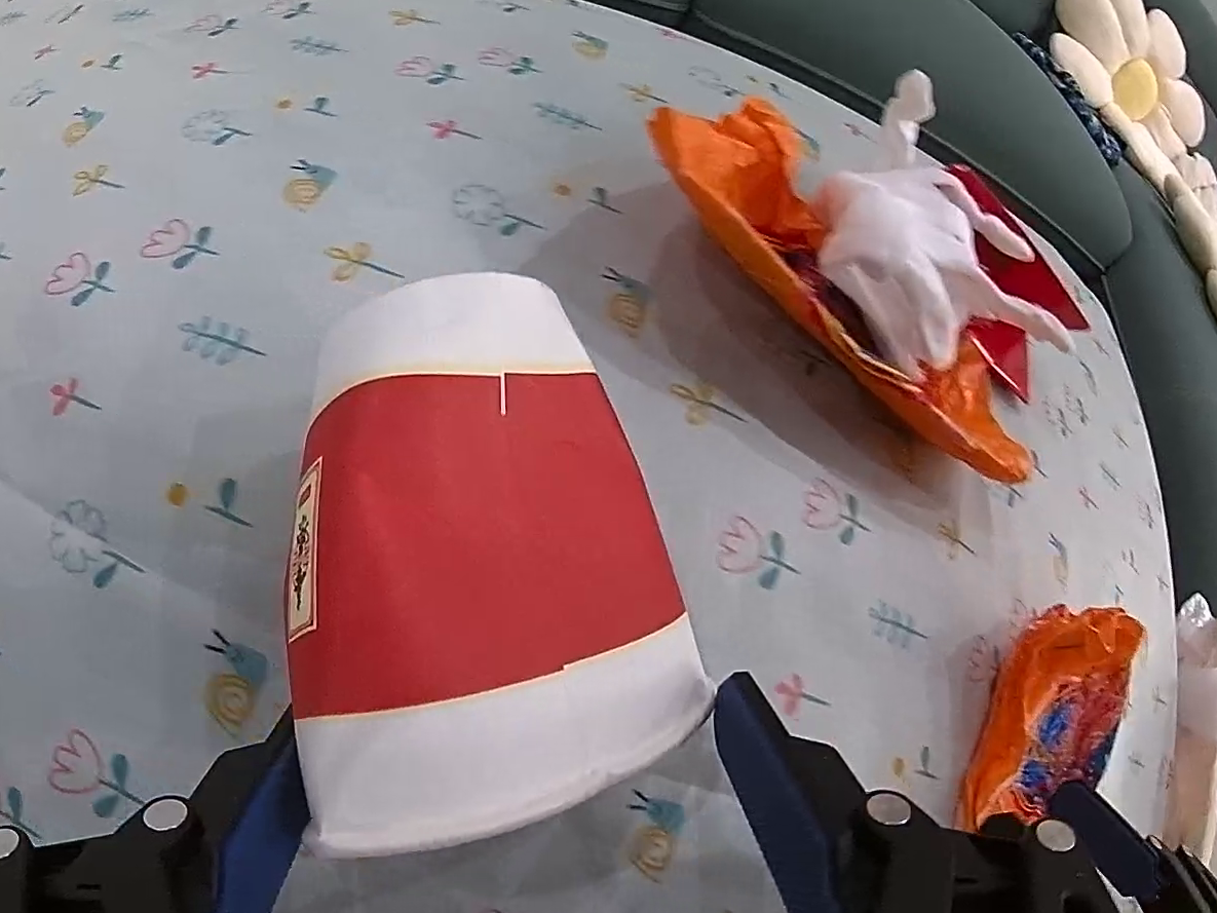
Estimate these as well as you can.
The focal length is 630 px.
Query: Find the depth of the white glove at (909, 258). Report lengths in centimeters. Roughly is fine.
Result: 13 centimeters
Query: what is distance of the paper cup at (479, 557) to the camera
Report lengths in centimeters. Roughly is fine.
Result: 9 centimeters
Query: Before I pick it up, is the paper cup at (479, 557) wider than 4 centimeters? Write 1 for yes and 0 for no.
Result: 1
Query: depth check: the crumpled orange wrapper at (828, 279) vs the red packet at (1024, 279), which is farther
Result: the red packet
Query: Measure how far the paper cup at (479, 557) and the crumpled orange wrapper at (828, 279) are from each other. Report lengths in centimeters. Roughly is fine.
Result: 12 centimeters
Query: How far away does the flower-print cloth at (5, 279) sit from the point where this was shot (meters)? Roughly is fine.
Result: 0.13 meters
